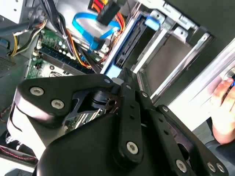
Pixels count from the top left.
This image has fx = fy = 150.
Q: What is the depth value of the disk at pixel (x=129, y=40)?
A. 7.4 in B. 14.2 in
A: A
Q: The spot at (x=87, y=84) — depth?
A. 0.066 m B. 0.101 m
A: B
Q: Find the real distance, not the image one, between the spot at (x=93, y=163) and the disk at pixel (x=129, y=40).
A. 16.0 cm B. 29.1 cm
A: A
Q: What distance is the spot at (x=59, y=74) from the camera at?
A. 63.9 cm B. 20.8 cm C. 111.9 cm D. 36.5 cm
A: D
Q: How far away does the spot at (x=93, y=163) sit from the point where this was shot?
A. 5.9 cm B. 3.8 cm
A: A
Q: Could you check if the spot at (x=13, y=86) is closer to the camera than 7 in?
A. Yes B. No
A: B
